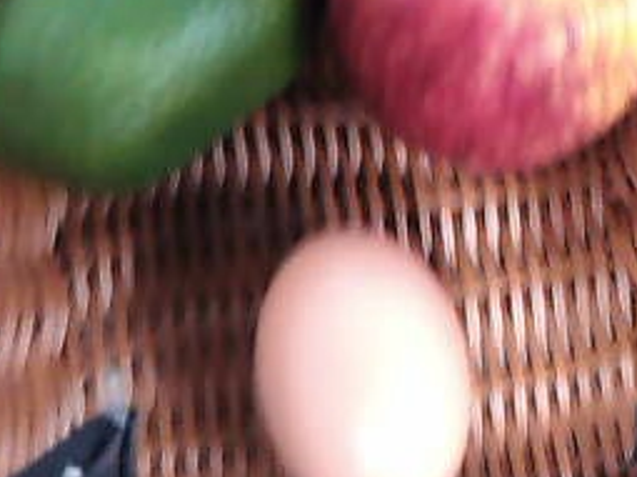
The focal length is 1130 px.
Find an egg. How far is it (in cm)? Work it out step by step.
Pixel: (360, 355)
Endpoints: (256, 380), (468, 380)
Apparent span = 468 - 256 = 212 px
Actual span ≈ 4.3 cm
Depth = focal length · actual span / apparent span = 1130 · 4.3 / 212 = 22.9 cm
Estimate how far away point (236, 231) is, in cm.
25.9
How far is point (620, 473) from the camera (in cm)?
25.7
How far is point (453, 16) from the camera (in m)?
0.202
